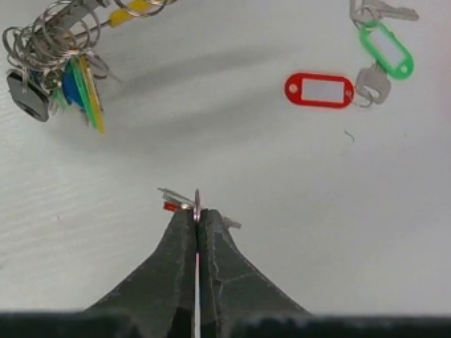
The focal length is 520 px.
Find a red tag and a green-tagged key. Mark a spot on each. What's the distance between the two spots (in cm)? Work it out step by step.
Red tag: at (307, 89), depth ≈ 34.9 cm
Green-tagged key: at (381, 43), depth ≈ 36.1 cm
Difference in the image plane ≈ 6.4 cm
Depth difference = 36.1 - 34.9 = 1.2 cm
Total distance = sqrt(difference in the image plane^2 + depth difference^2) = sqrt(6.4^2 + 1.2^2) = 6.5 cm
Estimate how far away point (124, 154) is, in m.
0.327
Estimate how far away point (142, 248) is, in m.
0.323
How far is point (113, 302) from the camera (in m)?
0.082
